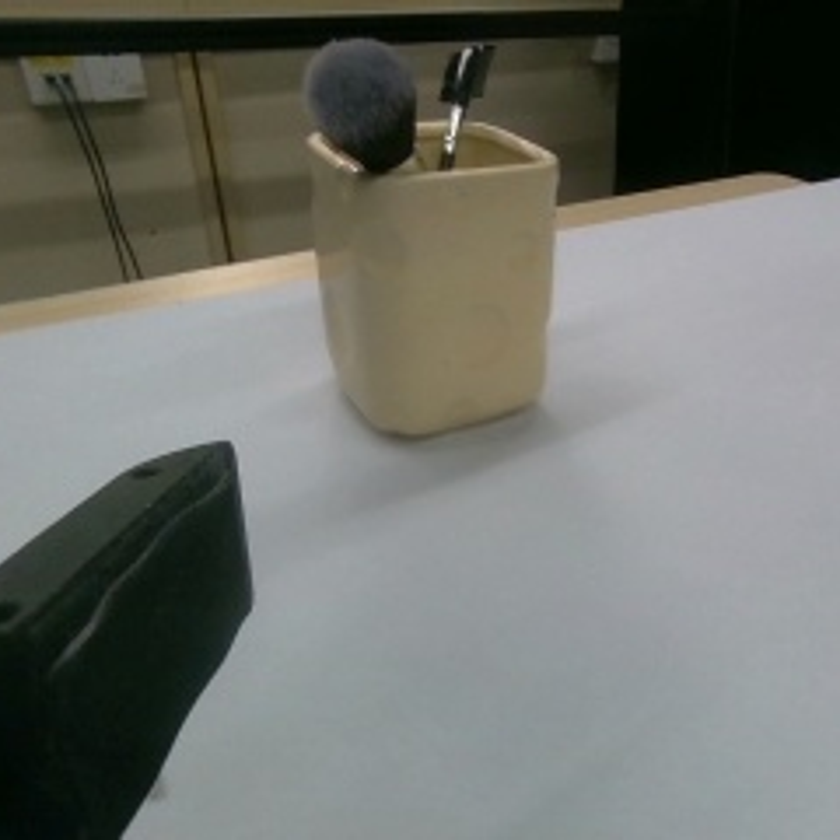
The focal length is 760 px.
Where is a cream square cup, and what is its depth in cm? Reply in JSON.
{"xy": [435, 239], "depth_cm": 26.6}
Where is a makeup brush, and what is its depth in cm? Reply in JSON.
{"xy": [358, 75], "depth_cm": 22.2}
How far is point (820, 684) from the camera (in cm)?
21.9
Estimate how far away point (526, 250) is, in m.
0.287
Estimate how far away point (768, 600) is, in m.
0.246
